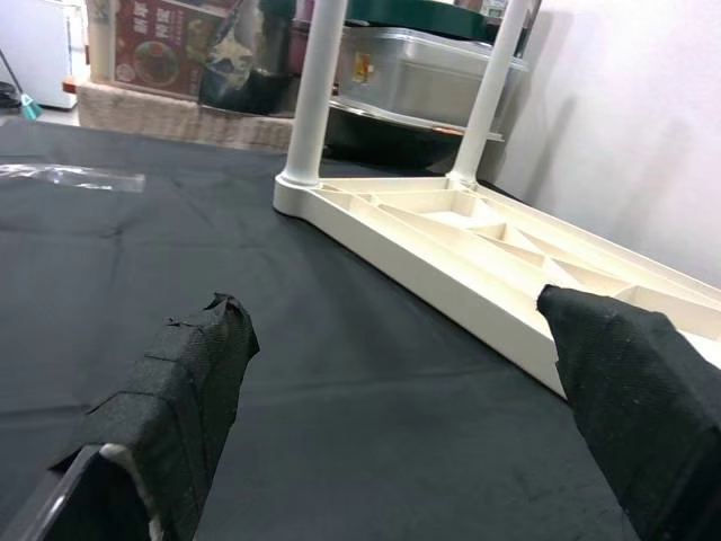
Prompt: Depth of the surface at x=153, y=237 from the viewer? Round it. Don't use digits.
Response: thirty-seven centimetres

Prompt: Depth of the surface at x=450, y=76 from the viewer? Round it. Don't use digits.
Response: seventy-seven centimetres

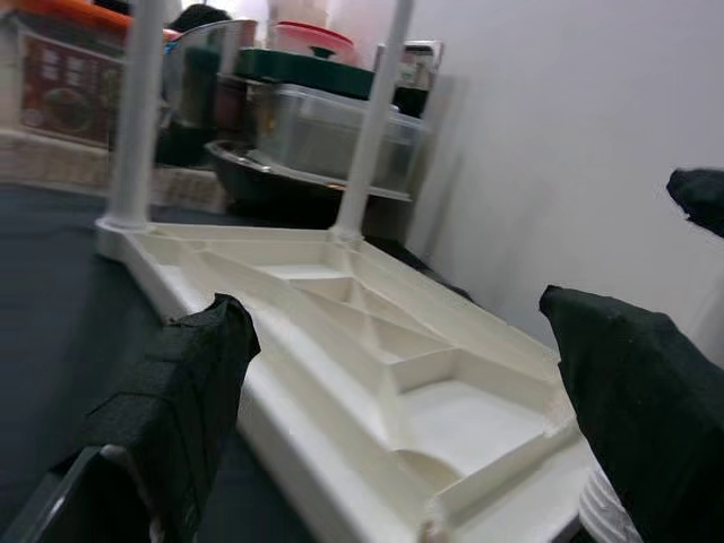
Prompt: Depth of the surface at x=281, y=40 from the viewer? Round it. Don't use digits.
Response: one hundred eleven centimetres

Prompt: Depth of the surface at x=198, y=102 from the viewer? Round it. Don't use digits.
Response: one hundred three centimetres

